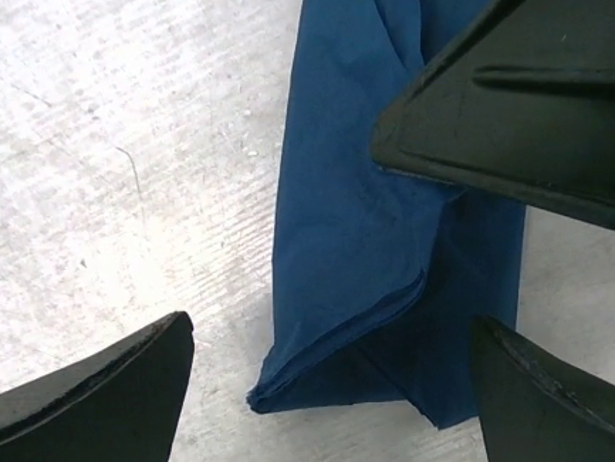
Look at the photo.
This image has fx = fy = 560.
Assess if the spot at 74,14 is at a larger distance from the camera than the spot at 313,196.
Yes.
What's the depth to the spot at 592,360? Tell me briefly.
Somewhere near 18.2 centimeters.
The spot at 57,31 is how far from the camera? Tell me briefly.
Estimated at 20.9 centimeters.
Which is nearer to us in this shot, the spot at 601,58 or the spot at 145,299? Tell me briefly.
The spot at 601,58, by the look of it.
